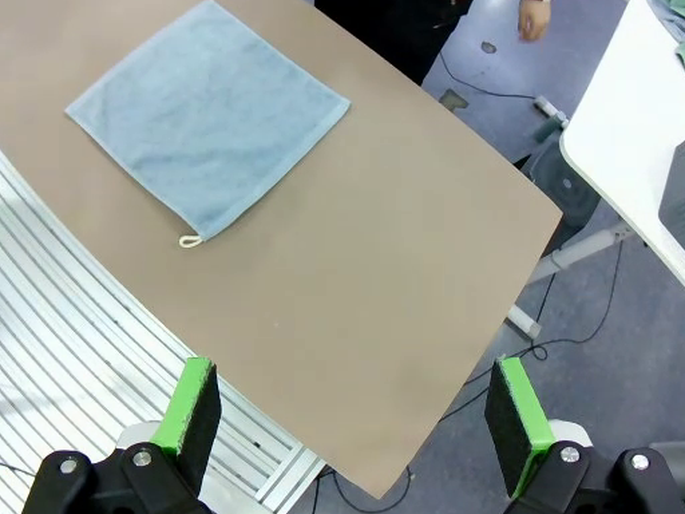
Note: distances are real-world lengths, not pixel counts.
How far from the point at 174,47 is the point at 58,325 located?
51.6 cm

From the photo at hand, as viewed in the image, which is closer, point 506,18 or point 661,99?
point 661,99

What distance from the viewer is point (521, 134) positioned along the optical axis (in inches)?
79.86

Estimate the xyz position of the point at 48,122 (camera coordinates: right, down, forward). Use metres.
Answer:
(-0.476, -0.214, 0.664)

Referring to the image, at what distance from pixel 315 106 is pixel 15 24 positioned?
613 mm

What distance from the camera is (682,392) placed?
185.5cm

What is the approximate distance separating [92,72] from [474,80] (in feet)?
5.76

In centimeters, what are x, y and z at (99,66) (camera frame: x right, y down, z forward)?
(-41.5, -32.3, 71.2)

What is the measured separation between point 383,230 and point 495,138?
4.771ft

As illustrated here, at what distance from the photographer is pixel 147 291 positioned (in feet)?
2.09

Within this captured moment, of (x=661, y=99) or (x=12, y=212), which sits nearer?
(x=12, y=212)

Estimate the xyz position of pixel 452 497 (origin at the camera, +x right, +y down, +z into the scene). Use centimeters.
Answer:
(38.4, 83.8, 152.1)

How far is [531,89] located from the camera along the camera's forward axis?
2128mm

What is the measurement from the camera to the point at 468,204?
2.601 ft

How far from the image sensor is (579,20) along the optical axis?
245.4cm

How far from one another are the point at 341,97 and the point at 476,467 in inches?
53.78

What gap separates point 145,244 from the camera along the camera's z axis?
65.2 cm

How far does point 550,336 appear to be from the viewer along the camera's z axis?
5.797 feet

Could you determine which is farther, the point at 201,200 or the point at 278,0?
the point at 278,0

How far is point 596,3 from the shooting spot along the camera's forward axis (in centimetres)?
259.9

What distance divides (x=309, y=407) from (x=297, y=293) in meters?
0.16

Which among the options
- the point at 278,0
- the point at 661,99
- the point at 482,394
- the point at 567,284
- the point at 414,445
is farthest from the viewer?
the point at 567,284

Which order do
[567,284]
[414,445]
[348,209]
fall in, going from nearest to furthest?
[414,445] → [348,209] → [567,284]
